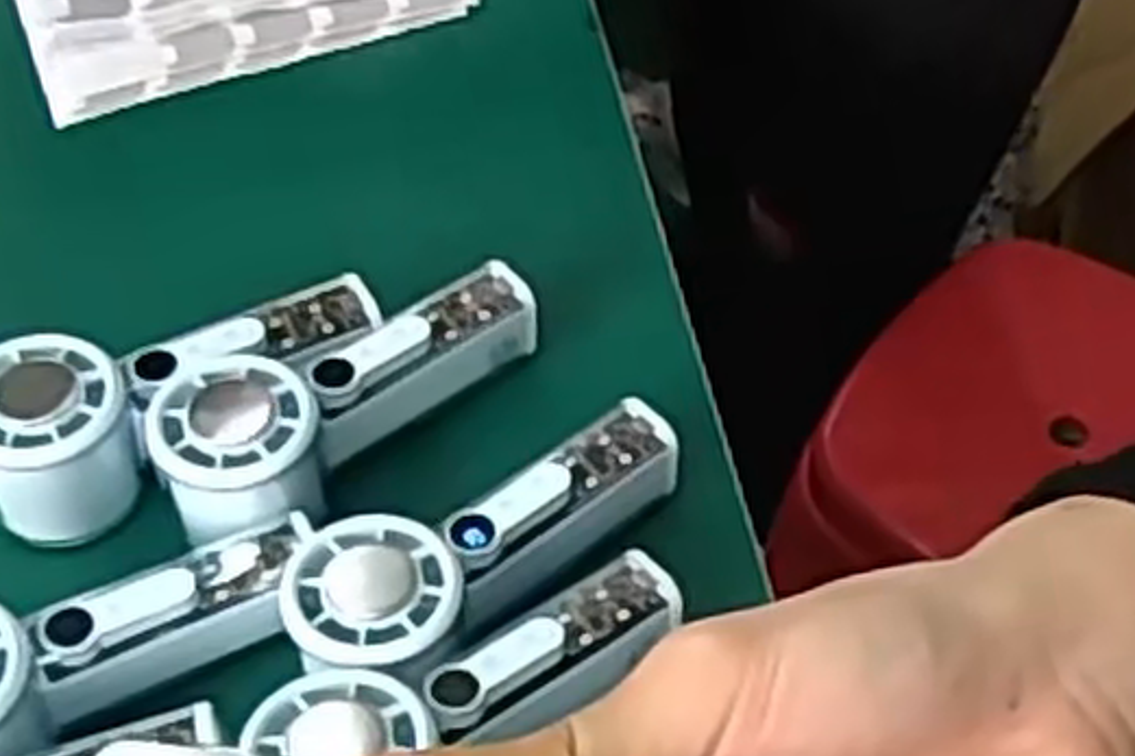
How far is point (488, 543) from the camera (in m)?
0.530
